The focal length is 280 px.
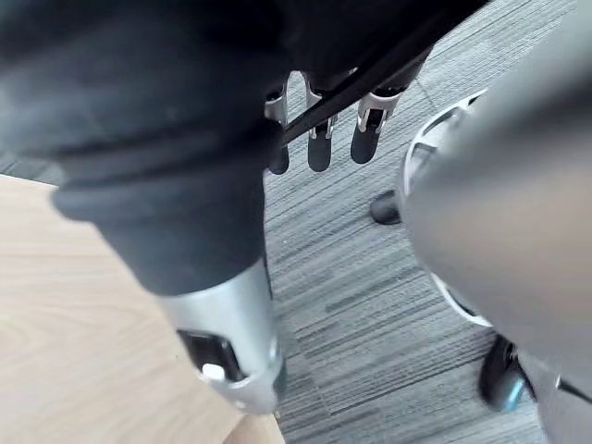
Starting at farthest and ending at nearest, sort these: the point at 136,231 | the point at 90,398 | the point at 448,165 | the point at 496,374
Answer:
the point at 496,374
the point at 90,398
the point at 448,165
the point at 136,231

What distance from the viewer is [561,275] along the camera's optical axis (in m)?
0.086

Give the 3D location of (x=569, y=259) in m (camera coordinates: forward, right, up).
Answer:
(0.083, 0.084, -0.008)

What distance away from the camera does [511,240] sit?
0.095 m

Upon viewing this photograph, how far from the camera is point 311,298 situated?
23.88 inches

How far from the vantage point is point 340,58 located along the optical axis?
0.063 metres

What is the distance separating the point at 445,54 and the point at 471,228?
2.030 ft

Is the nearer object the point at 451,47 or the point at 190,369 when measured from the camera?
the point at 190,369

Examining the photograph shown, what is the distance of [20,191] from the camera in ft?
1.137

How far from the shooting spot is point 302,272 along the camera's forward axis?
615 millimetres

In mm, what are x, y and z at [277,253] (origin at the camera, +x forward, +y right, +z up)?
(636, -26, -50)

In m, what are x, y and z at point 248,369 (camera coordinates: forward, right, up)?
(0.070, -0.010, -0.035)

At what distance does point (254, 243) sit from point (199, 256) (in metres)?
0.012

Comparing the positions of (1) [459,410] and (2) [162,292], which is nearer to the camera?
(2) [162,292]

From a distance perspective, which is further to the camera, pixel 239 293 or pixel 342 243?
pixel 342 243

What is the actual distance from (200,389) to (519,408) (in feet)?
1.814

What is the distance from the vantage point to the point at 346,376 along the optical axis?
575 mm

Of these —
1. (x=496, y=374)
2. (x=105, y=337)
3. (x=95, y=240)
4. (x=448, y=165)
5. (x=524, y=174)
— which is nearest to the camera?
(x=524, y=174)

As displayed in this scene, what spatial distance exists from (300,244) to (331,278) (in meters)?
0.101

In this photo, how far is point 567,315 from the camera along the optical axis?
92 millimetres

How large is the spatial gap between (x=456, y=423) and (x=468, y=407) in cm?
3.7

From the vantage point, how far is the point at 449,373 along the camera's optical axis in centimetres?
52.2

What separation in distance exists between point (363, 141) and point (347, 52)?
0.366 feet
